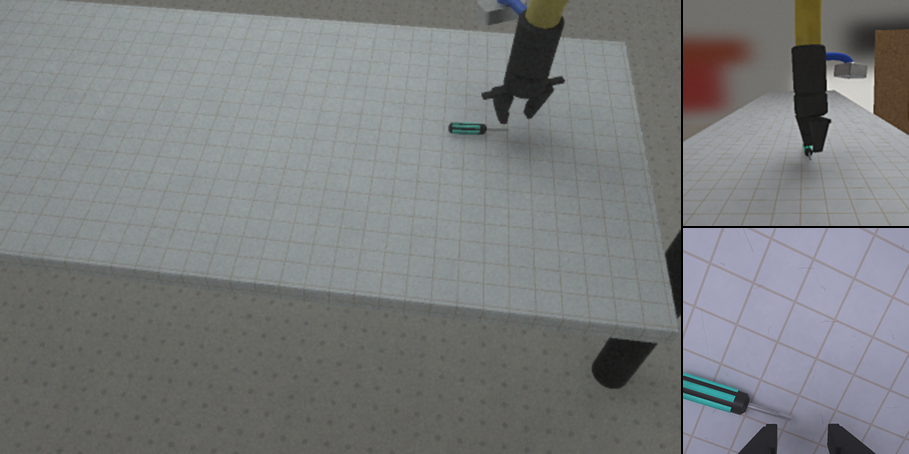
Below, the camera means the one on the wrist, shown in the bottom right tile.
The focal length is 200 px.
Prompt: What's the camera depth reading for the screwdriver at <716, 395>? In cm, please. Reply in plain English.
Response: From the viewpoint of this photo, the screwdriver at <716, 395> is 13.5 cm away.

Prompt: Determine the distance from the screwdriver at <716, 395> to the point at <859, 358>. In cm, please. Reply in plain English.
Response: Straight-line distance, the screwdriver at <716, 395> to the point at <859, 358>: 10.5 cm.

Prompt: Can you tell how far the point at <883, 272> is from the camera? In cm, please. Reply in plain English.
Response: The point at <883, 272> appears at a camera distance of 14.3 cm.

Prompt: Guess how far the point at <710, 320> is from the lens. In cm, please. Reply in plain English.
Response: The point at <710, 320> lies at roughly 14.2 cm from the camera.

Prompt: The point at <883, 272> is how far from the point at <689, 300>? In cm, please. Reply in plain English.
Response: The distance separating the point at <689, 300> and the point at <883, 272> is roughly 13.6 cm.

